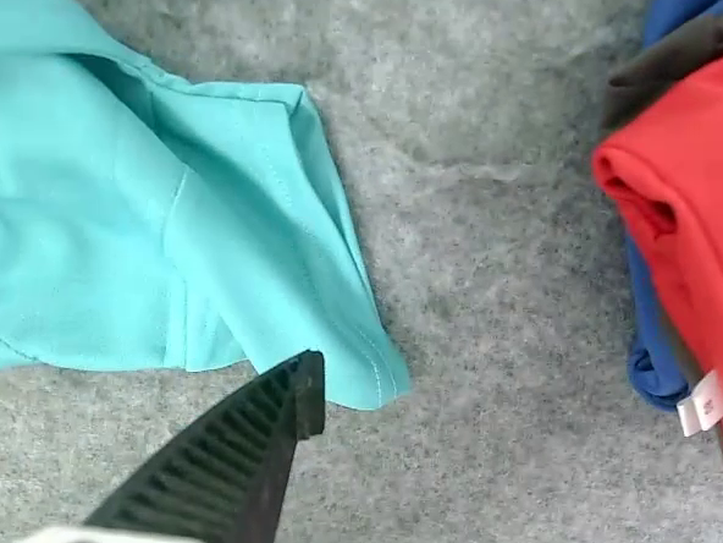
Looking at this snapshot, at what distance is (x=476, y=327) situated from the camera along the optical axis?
203 millimetres

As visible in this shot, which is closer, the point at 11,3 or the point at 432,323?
the point at 11,3

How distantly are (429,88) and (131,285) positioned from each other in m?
0.120

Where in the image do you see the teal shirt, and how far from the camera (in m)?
[145, 229], 0.173 m

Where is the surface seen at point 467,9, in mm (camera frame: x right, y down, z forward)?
(33, -81, 171)

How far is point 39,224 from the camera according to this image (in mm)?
179

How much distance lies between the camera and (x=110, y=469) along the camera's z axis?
0.702 ft

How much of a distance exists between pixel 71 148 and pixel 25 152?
0.014 meters

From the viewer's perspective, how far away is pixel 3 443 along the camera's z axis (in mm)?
209

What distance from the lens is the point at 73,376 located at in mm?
202

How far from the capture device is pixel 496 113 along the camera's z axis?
181 mm

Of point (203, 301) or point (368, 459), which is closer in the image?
point (203, 301)

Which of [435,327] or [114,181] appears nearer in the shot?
[114,181]

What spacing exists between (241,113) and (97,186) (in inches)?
1.91

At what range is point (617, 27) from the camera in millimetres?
174

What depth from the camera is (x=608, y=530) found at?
0.234m

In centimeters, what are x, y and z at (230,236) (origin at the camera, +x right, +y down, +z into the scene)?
(-4.0, -1.1, 16.7)

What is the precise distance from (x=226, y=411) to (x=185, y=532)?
0.028m
